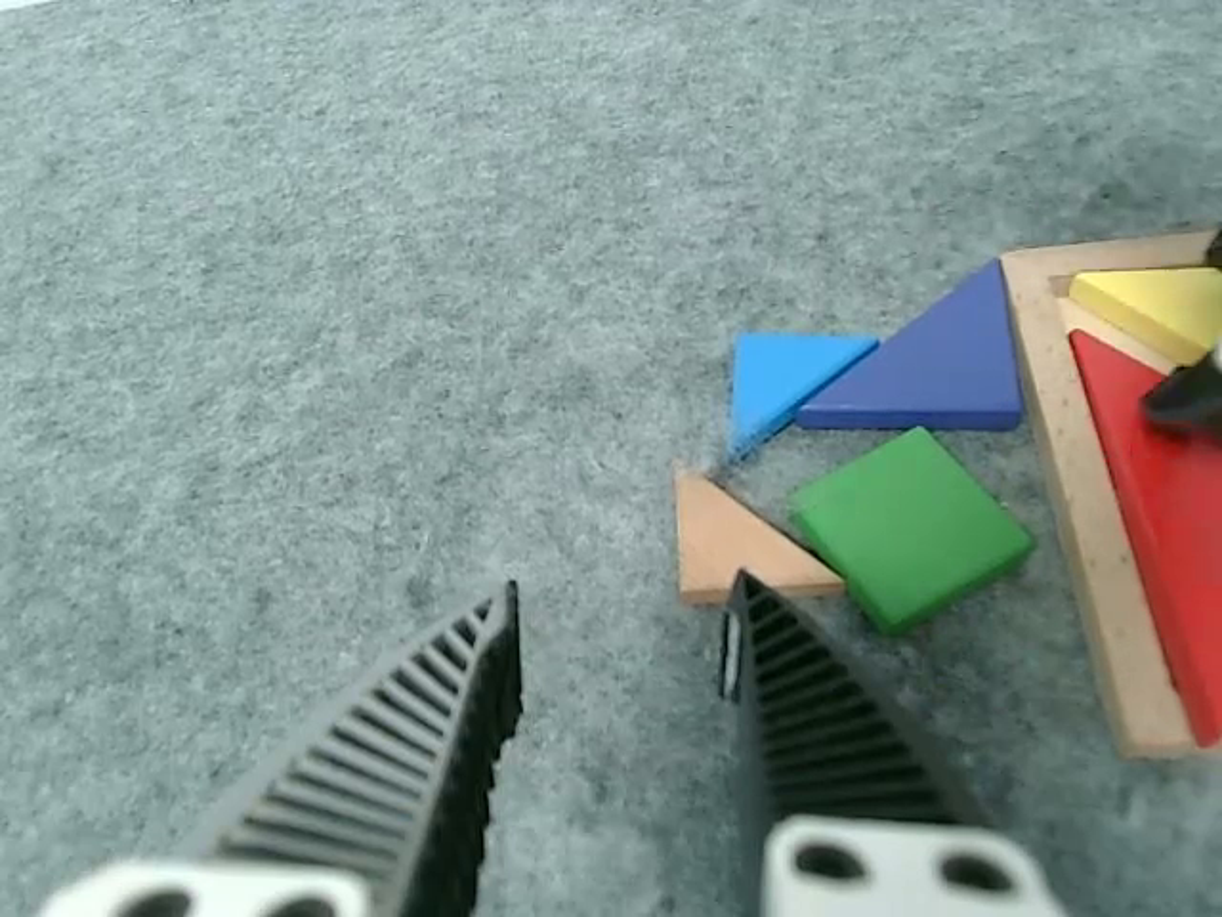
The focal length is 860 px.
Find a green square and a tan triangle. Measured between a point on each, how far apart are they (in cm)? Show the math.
Green square: pixel (902, 520), depth ~ 17.1 cm
Tan triangle: pixel (722, 535), depth ~ 17.8 cm
Gap in the image plane ~ 3.4 cm
Depth gap = 17.8 - 17.1 = 0.7 cm
Distance = sqrt(gap in the image plane**2 + depth gap**2) = sqrt(3.4**2 + 0.7**2) = 3.5 cm
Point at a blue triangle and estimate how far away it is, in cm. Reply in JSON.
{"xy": [944, 373], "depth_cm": 19.3}
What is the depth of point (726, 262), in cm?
22.0
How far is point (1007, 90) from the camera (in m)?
0.240
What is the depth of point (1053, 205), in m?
0.221
